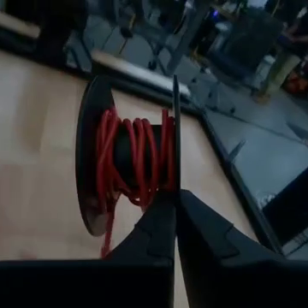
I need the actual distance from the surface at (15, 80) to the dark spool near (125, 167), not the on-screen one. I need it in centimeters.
42.9 cm
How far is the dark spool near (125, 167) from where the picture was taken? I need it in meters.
0.115 m
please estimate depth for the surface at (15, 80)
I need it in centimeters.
45.9 cm
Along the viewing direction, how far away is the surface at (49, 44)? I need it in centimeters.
52.5 cm
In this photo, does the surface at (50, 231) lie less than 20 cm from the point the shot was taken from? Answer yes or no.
No
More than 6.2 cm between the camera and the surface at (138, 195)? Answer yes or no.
Yes
